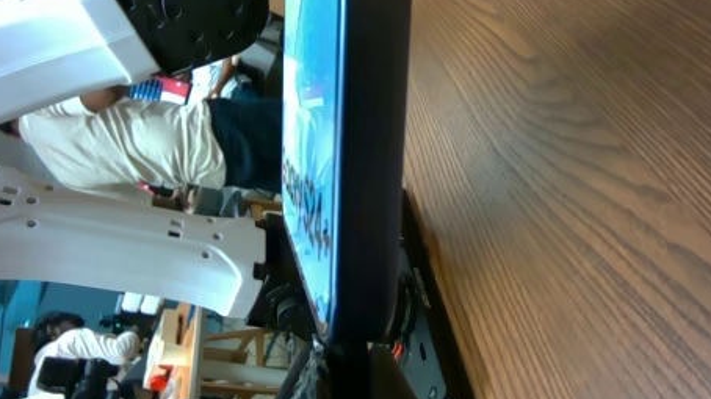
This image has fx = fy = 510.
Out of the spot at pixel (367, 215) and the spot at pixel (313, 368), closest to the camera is the spot at pixel (367, 215).
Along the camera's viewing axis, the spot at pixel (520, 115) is 42.0 centimeters out.
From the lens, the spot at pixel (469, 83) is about 50.5 centimeters away.
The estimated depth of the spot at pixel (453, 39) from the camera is 56.0 centimeters.
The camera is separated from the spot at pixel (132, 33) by 23.2 centimeters.
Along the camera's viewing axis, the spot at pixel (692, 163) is 27.6 centimeters out.
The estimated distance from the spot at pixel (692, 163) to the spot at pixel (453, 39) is 33.4 centimeters.
